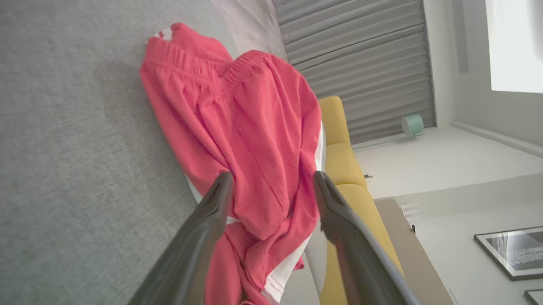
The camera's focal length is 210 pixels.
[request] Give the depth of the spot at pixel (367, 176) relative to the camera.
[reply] 2.32 m
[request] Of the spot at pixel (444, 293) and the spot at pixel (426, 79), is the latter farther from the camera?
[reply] yes
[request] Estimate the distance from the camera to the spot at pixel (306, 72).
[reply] 3.32 m
